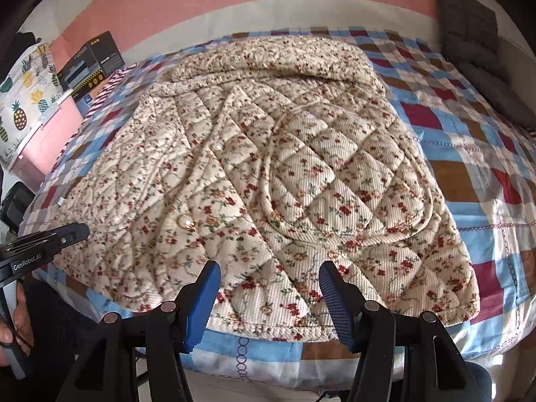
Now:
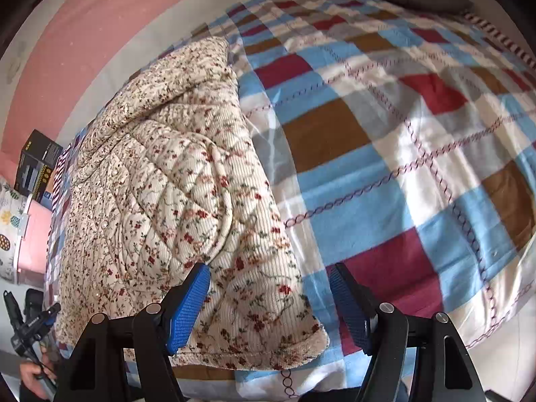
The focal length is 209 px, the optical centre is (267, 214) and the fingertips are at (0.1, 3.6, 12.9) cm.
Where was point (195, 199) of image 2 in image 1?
[404, 180]
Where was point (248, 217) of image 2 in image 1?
[443, 213]
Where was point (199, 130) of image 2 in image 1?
[380, 125]
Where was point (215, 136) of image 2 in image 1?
[399, 139]
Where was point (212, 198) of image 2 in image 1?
[419, 187]
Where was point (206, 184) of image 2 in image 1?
[412, 173]
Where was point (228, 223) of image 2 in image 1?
[431, 211]
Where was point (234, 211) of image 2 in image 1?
[433, 204]
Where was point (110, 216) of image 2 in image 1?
[234, 141]
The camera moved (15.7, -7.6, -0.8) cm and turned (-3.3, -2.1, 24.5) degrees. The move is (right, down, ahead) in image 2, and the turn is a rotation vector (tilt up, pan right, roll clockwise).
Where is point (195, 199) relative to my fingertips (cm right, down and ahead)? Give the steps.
Same point in image 1: (404, 180)
Lens distortion: too large to triangulate
Depth by eye ~ 15.4 cm
Right of the camera ~ -5.6 cm
Down from the camera ~ -1.1 cm
From the fingertips = (right, down, depth) - fingertips = (-5.6, -1.1, 15.4) - (0.1, 3.6, 12.9) = (-5.7, -4.7, 2.5) cm
Would closing now pinch that exact spot? no
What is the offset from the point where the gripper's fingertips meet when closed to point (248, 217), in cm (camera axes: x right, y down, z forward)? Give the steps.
Same point in image 1: (443, 213)
Lens distortion: too large to triangulate
Depth by eye ~ 13.7 cm
Right of the camera = (x - centre x) * depth / focal length = (248 - 267) * 13.7 / 209 = -1.2 cm
Down from the camera = (y - centre y) * depth / focal length = (217 - 214) * 13.7 / 209 = 0.2 cm
From the fingertips = (right, down, depth) - fingertips = (-1.2, 0.2, 13.7) - (0.1, 3.6, 12.9) = (-1.3, -3.4, 0.8) cm
Would closing now pinch that exact spot? no
